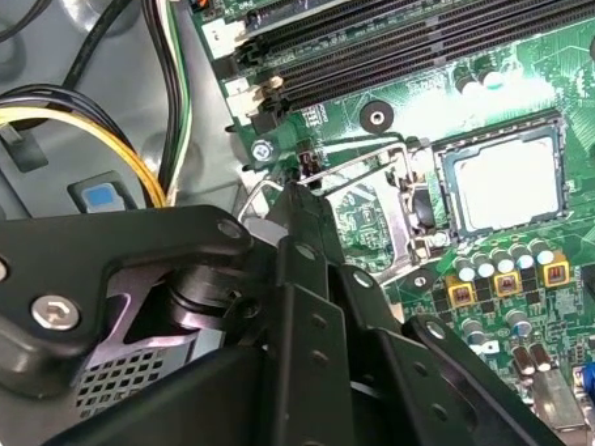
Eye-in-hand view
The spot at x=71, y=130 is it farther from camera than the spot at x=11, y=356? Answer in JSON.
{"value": true}
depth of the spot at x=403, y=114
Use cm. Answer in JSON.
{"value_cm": 19.0}
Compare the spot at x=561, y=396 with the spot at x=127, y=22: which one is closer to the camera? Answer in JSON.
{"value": "spot at x=127, y=22"}
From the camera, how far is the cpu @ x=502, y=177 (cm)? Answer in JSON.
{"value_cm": 19.2}
